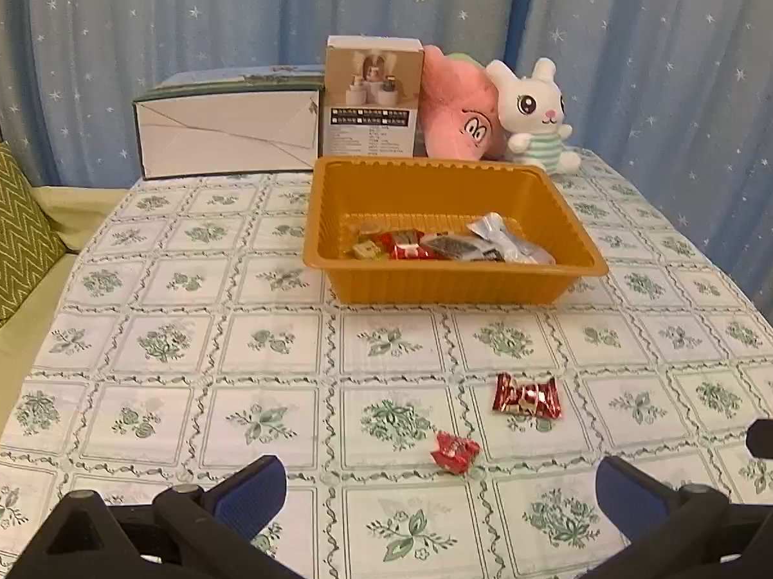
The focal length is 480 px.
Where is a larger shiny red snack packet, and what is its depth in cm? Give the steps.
Location: (537, 400)
Edge pixels: (496, 390), (558, 398)
Size in pixels = √((558 − 496)² + (398 − 390)²) = 63 px
Physical size ≈ 5.0 cm
Depth = focal length × physical size ÷ size in pixels = 480 × 5.0 ÷ 63 = 38.1 cm
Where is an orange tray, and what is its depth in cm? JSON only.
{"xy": [355, 194], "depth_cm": 52.6}
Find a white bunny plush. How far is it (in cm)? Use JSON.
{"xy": [530, 107], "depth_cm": 61.3}
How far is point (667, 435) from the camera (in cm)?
36.3
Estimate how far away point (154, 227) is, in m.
0.482
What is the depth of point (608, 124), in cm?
87.6
